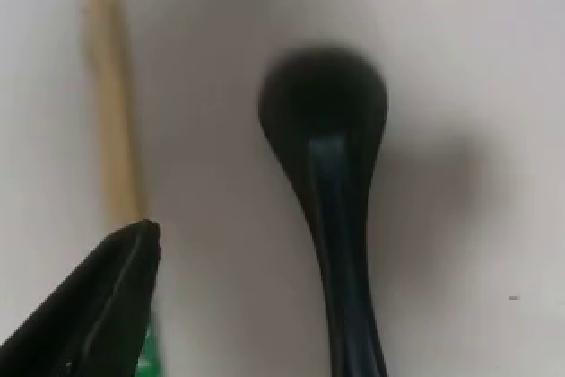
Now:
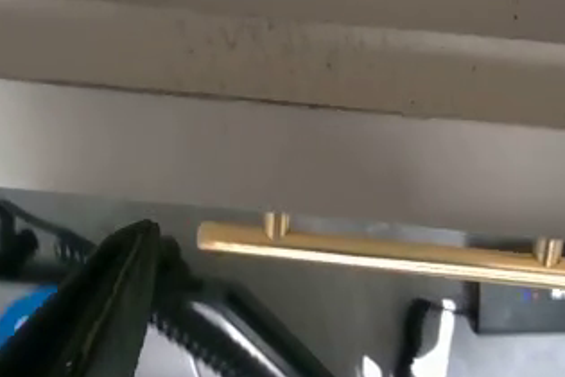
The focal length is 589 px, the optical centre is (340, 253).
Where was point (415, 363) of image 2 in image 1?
out of view
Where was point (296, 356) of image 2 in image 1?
out of view
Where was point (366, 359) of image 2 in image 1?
out of view
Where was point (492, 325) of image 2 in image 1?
out of view
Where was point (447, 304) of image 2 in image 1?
out of view
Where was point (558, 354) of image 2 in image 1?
out of view
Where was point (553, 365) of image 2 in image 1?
out of view
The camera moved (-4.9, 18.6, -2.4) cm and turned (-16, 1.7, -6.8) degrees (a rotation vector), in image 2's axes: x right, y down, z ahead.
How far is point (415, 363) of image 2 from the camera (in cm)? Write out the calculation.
Same point in image 1: out of view, so can't triangulate
Estimated depth: about 67.7 cm
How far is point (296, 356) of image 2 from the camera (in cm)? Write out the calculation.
Same point in image 1: out of view, so can't triangulate
Estimated depth: about 43.7 cm
